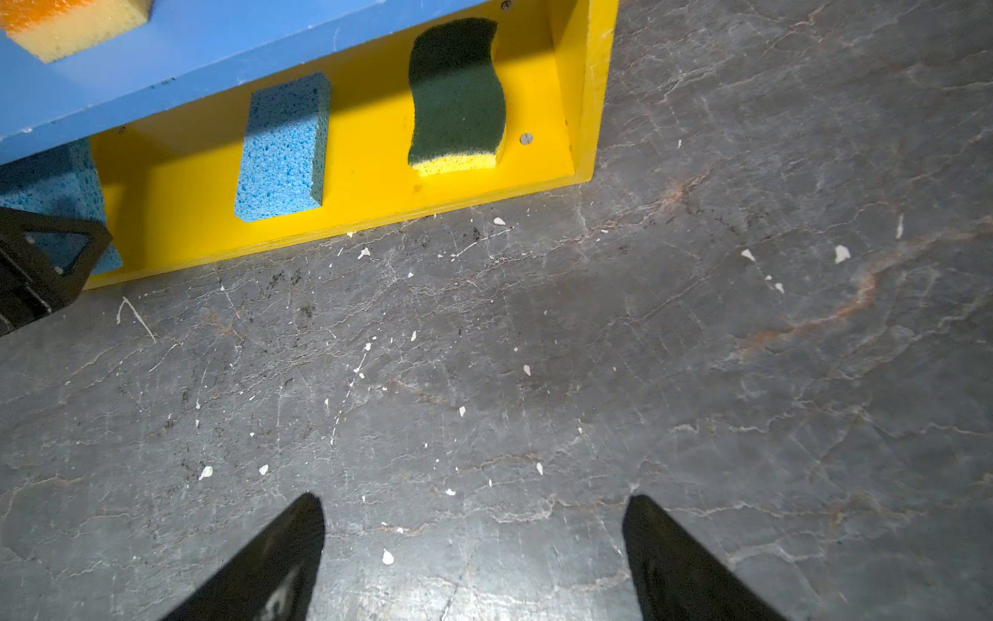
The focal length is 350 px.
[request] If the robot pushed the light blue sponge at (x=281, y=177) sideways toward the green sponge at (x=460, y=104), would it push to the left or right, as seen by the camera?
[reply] right
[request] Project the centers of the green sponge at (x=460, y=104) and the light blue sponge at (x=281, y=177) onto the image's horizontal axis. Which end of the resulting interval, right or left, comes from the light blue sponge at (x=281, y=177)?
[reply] left
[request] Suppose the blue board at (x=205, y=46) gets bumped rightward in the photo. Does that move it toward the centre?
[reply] yes
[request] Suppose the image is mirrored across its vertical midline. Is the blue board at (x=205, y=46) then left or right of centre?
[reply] right
